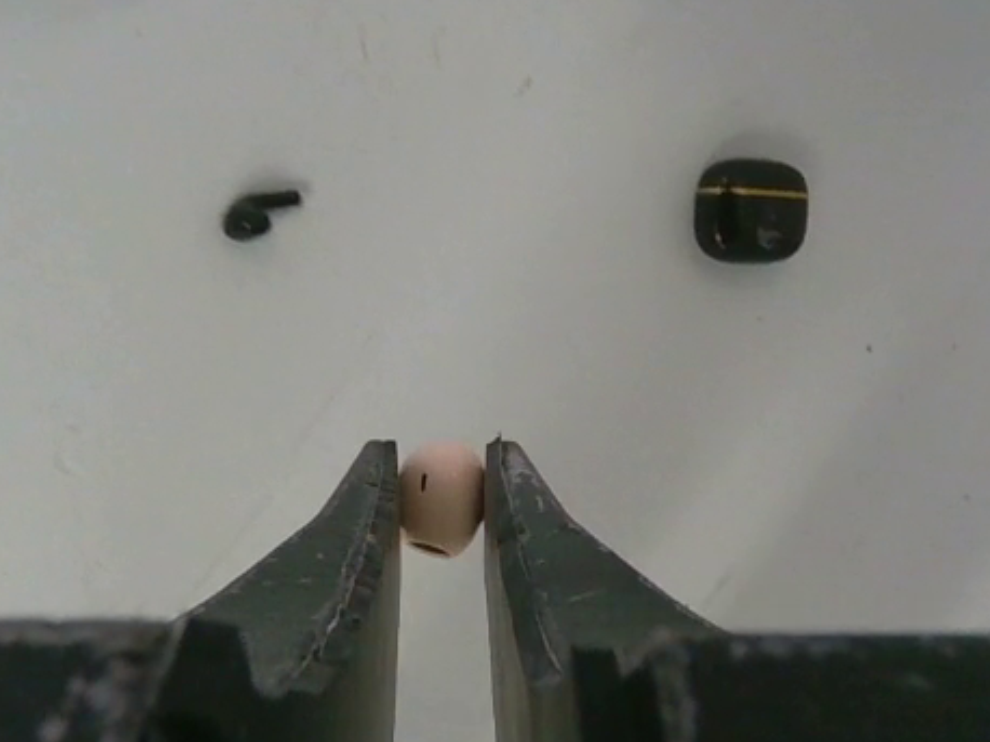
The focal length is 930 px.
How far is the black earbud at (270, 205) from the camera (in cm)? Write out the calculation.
Real size ≈ 3.0 cm
Opposite edges: (223, 229), (298, 192)
Apparent size = √((298 - 223)² + (229 - 192)²) = 84 px
Distance = focal length × real size / apparent size = 930 × 3.0 / 84 = 33.2 cm
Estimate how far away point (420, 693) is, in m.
0.38
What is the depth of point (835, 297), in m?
0.44
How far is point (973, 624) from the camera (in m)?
0.49
